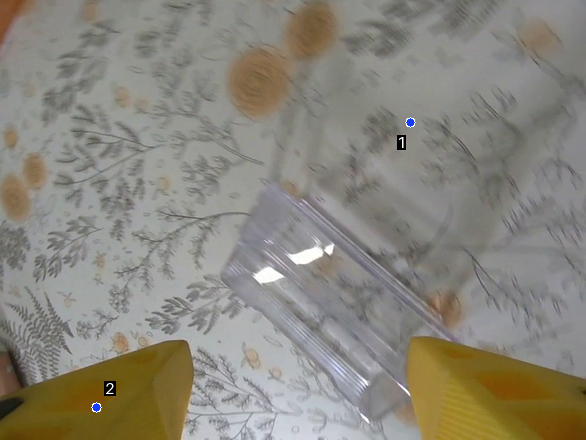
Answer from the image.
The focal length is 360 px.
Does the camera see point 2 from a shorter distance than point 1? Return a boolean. True
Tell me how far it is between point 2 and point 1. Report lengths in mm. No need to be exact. 169 millimetres.
